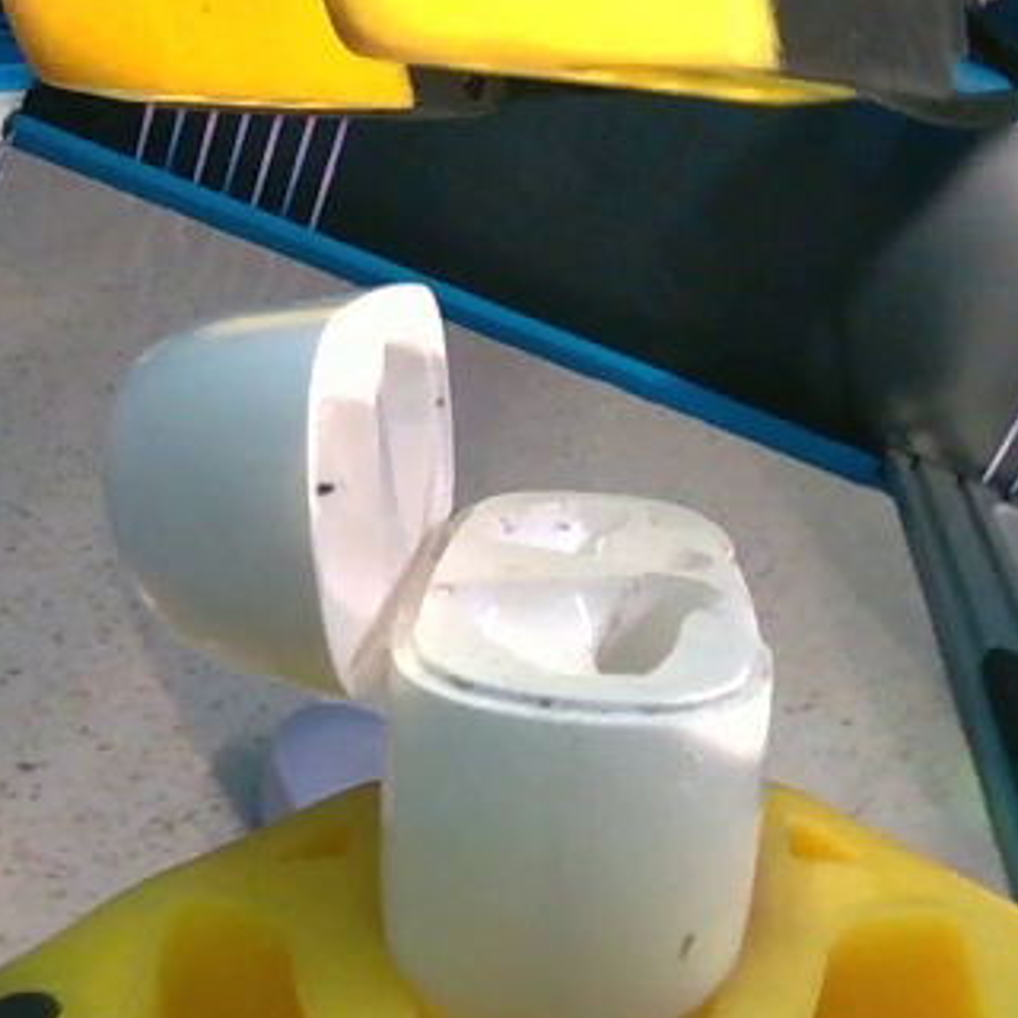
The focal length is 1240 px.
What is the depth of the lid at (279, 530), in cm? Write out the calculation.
Physical size ≈ 2.1 cm
Opposite edges: (279, 310), (279, 676)
Size in pixels = 676 - 310 = 366 px
Depth = focal length * physical size / size in pixels = 1240 * 2.1 / 366 = 7.1 cm
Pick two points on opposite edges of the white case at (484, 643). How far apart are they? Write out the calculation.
Physical size ≈ 4.3 cm
Opposite edges: (277, 313), (707, 997)
Size in pixels = sqrt((707 - 277)^2 + (997 - 313)^2) = 808 px
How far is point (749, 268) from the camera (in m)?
0.708
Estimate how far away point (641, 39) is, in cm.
10.7
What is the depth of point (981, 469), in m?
0.735
